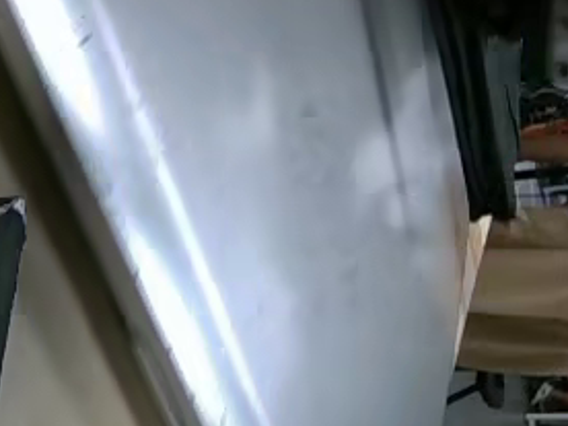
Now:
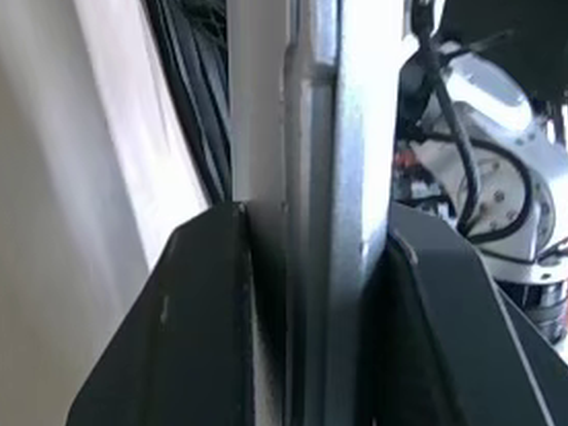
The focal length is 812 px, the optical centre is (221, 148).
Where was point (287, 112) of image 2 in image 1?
moved
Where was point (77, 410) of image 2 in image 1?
on the gripper
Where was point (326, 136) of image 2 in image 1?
moved
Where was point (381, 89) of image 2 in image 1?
moved
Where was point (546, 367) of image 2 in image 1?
on the gripper
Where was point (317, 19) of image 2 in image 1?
moved
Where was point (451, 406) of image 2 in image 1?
on the gripper
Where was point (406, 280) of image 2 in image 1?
on the gripper
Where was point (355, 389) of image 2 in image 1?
on the gripper
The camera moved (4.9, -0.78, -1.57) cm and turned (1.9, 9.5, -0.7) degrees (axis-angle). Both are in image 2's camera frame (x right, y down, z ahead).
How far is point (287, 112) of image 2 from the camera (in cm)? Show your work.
In image 1: it moved, so can't triangulate
Depth ≈ 6.9 cm
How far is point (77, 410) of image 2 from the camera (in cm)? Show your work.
In image 1: it moves with the camera, so can't triangulate
Depth ≈ 6.5 cm
